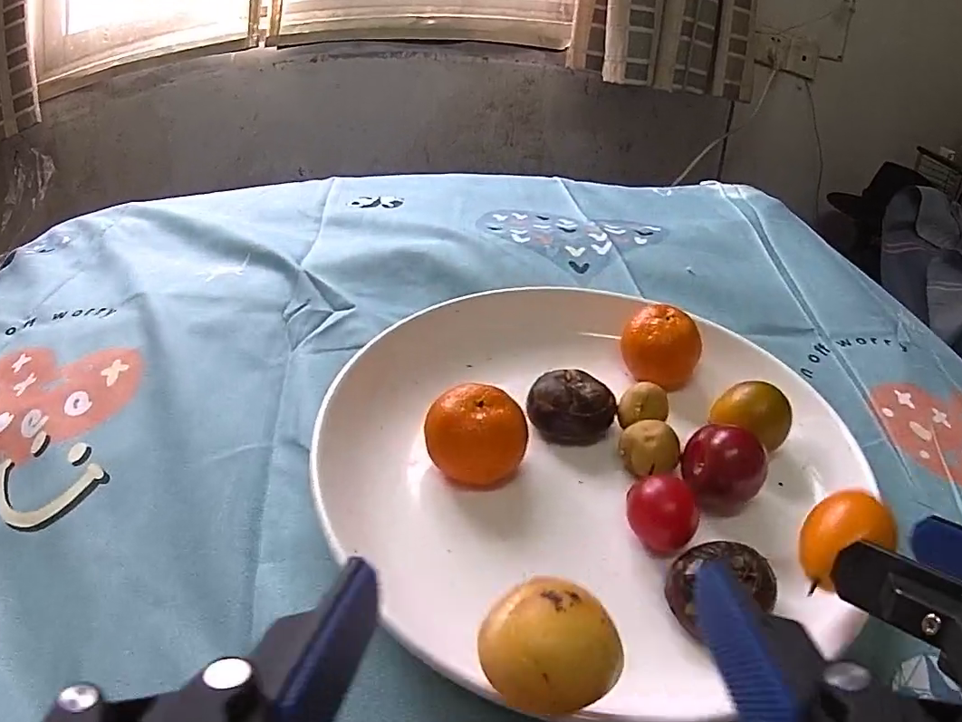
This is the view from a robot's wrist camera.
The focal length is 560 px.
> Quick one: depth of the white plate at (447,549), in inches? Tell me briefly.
From the viewpoint of this photo, the white plate at (447,549) is 8.4 in away.
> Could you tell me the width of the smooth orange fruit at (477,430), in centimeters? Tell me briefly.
The width of the smooth orange fruit at (477,430) is 4.2 cm.
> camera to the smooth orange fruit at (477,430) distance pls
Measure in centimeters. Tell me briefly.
Measured from the camera, the smooth orange fruit at (477,430) is 22.3 cm away.
